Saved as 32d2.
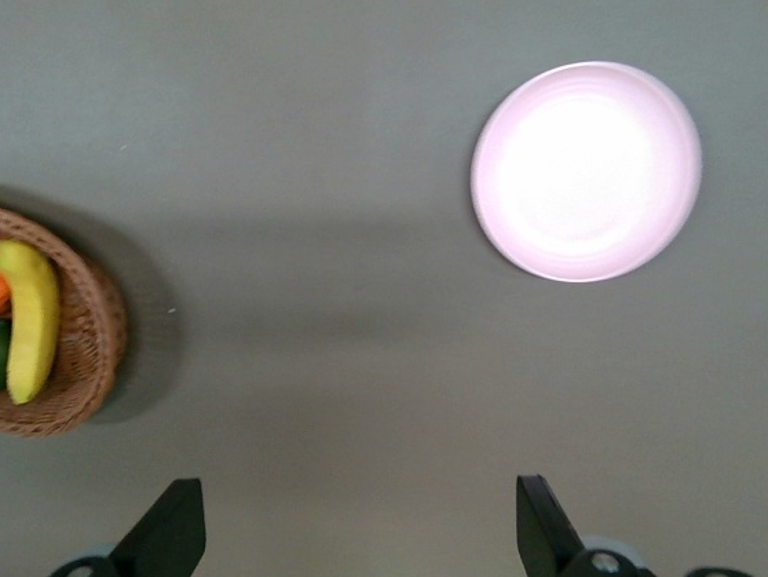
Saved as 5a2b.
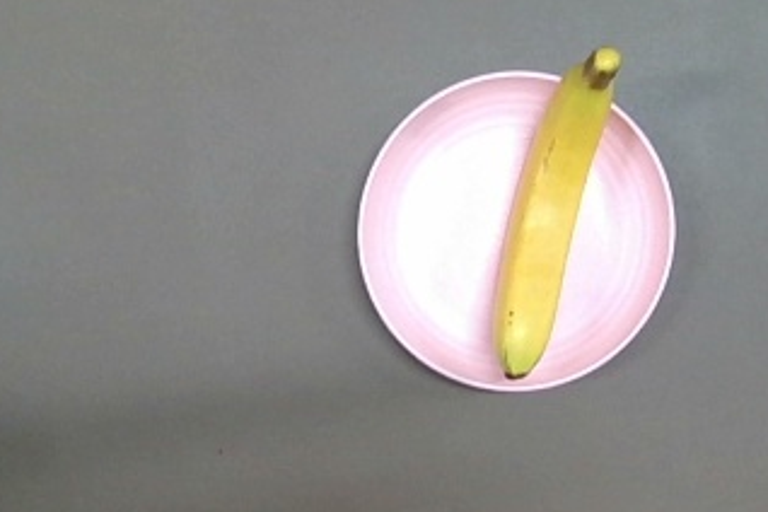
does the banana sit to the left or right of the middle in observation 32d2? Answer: left
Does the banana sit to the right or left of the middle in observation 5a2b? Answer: right
